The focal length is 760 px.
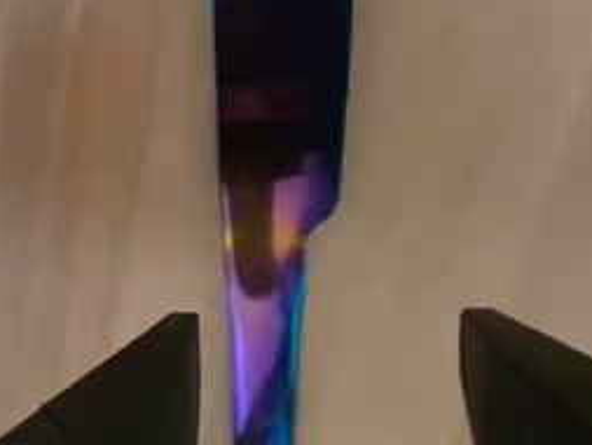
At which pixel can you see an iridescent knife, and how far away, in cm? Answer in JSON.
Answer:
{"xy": [277, 141], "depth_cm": 11.3}

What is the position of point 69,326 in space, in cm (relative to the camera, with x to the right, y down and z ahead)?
(-3.8, 1.7, 12.4)

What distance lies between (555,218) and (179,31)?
0.07m

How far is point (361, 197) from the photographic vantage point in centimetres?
12.2

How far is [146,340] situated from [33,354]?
0.04 m

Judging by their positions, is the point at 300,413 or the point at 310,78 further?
the point at 300,413

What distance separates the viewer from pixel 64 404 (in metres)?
0.07

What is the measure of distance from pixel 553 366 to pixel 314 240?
48 mm

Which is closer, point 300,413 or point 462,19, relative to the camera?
point 462,19

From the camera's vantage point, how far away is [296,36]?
108 mm

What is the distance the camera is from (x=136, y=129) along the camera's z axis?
113 mm

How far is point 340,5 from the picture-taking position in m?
0.11

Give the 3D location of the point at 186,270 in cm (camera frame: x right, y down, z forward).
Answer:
(-1.8, 0.8, 12.3)

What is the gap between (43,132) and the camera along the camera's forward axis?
0.365ft

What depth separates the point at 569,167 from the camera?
0.410 ft

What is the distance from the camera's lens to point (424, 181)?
123 millimetres
